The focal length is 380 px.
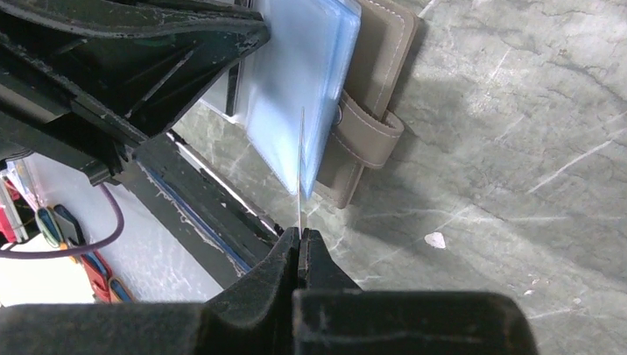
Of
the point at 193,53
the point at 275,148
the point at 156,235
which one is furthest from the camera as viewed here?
the point at 156,235

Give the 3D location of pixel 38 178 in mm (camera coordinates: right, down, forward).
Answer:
(-533, 2, 738)

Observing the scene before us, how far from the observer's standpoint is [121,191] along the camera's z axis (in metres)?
0.439

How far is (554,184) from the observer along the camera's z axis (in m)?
0.135

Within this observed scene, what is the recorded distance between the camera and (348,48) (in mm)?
144

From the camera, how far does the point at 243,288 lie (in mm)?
85

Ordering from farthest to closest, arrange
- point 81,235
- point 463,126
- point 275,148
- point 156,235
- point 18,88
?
point 81,235
point 156,235
point 275,148
point 463,126
point 18,88

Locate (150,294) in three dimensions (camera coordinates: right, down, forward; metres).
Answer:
(-0.229, 0.165, 0.529)

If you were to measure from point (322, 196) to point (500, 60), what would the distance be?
115 mm

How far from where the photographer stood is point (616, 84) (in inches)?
4.45

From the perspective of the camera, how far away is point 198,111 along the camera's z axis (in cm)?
27.3

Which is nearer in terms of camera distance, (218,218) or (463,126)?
(463,126)

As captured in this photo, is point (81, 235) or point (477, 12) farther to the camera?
point (81, 235)

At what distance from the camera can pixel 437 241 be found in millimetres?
178

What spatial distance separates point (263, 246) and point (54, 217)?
61.0cm

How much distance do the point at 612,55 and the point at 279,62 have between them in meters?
0.129

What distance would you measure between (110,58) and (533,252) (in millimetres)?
186

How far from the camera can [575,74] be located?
0.119 metres

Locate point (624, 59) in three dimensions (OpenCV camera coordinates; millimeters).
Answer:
(91, -35, 110)

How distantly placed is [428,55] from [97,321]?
14.5 cm

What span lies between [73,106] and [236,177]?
13.4 cm

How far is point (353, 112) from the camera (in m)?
0.161

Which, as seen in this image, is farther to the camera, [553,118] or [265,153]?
[265,153]
